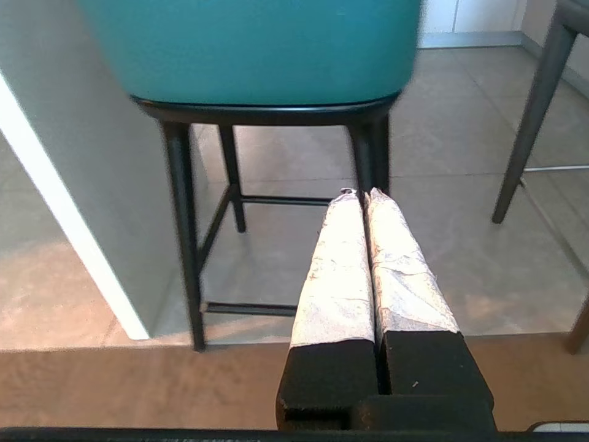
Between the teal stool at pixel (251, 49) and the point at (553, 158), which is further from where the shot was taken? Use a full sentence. When the point at (553, 158) and the teal stool at pixel (251, 49) are compared by camera distance, the farther is the point at (553, 158).
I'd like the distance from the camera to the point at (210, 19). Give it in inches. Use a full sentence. Measured from the camera, the point at (210, 19) is 15 in away.
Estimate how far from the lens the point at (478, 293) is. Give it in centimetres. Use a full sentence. In this image, the depth of the point at (478, 293) is roughly 89 cm.
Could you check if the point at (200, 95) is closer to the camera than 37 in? Yes.
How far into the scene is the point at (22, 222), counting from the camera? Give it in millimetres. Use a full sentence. Seen from the camera, the point at (22, 222) lies at a depth of 1239 mm.
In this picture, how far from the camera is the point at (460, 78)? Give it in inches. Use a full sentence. In this image, the depth of the point at (460, 78) is roughly 73 in.
